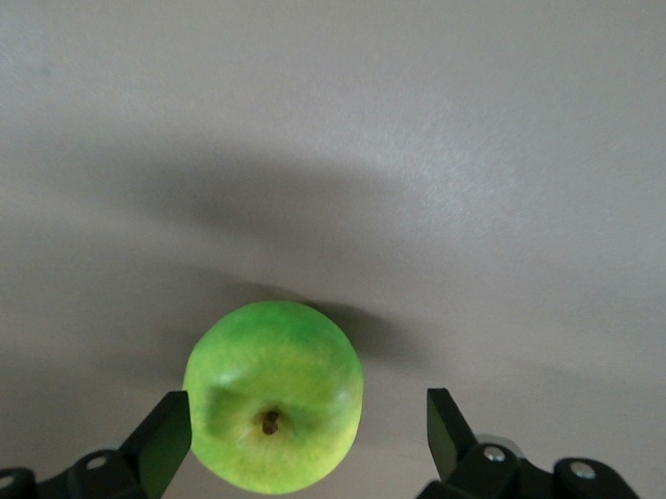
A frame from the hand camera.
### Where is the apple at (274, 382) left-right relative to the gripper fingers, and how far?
0.5 inches to the left.

